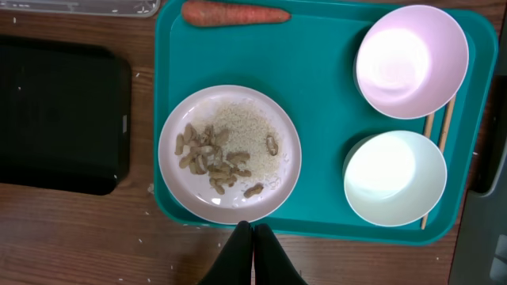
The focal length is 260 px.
- the white plate at (227, 209) offset from fingertips along pointing direction (centimetres): 21.4
- end effector to the carrot at (204, 13) axial (centimetres): 25.9
- the carrot at (204, 13) vert. offset from the gripper axis, wrist cam (centimetres): 7.7 up
- left or right from the gripper to the carrot at (204, 13): left
